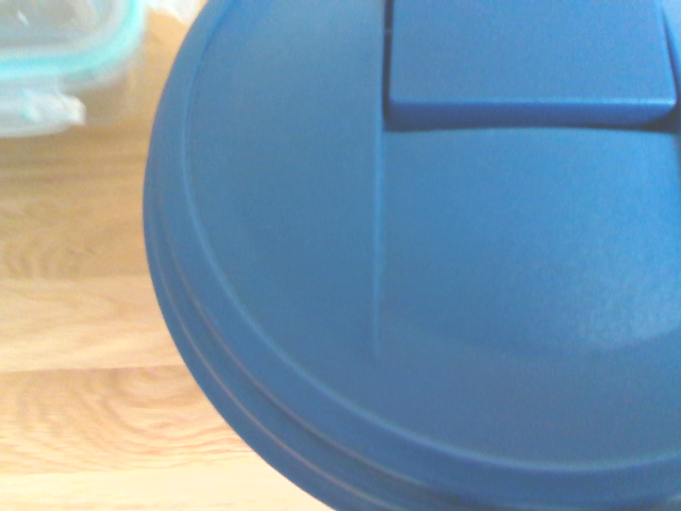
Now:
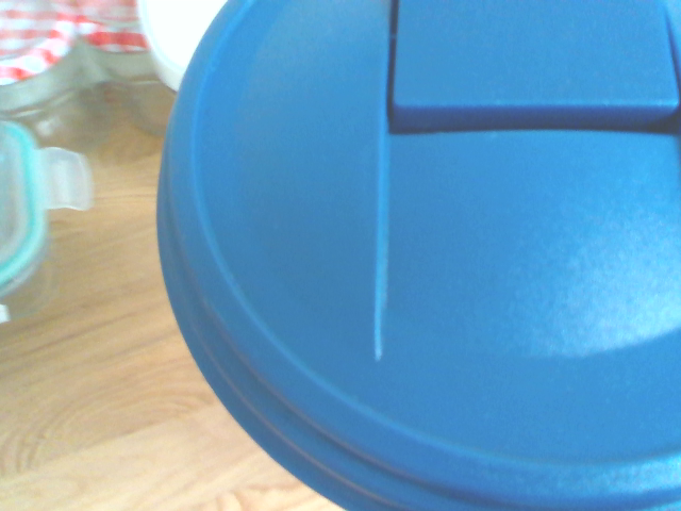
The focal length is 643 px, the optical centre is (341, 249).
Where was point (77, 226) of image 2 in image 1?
[171, 46]
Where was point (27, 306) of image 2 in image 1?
[103, 114]
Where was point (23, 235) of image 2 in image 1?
[118, 30]
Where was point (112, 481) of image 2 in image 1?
[153, 314]
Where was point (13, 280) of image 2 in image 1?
[97, 77]
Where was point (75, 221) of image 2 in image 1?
[170, 41]
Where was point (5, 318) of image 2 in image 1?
[80, 119]
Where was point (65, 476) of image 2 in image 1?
[106, 295]
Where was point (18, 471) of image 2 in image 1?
[60, 278]
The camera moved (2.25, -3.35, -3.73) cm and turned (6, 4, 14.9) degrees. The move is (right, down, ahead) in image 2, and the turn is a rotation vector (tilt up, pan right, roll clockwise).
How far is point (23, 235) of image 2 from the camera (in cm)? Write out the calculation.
Match in image 1: (118, 30)
Lens distortion: small
Without the rotation = (118, 30) rotated by (-6, -4, -14.9) degrees = (32, 167)
Shift in y = 167 − 235 = -68 px
Pixels from centre = 167 − 249 = -82 px
Depth = (focal length × move down − pixels from centre × move ahead) / shift = (643 × (-3.35) − (-82) × (-3.73)) / (-68) = (-2154.05 − 305.86) / (-68) = -2459.91 / (-68) = 36.2 cm
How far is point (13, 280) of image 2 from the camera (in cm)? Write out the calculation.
Match in image 1: (97, 77)
Lens distortion: small
Without the rotation = (97, 77) rotated by (-6, -4, -14.9) degrees = (21, 217)
Shift in y = 217 − 280 = -63 px
Pixels from centre = 217 − 249 = -32 px
Depth = (focal length × move down − pixels from centre × move ahead) / shift = (643 × (-3.35) − (-32) × (-3.73)) / (-63) = (-2154.05 − 119.36) / (-63) = -2273.41 / (-63) = 36.1 cm
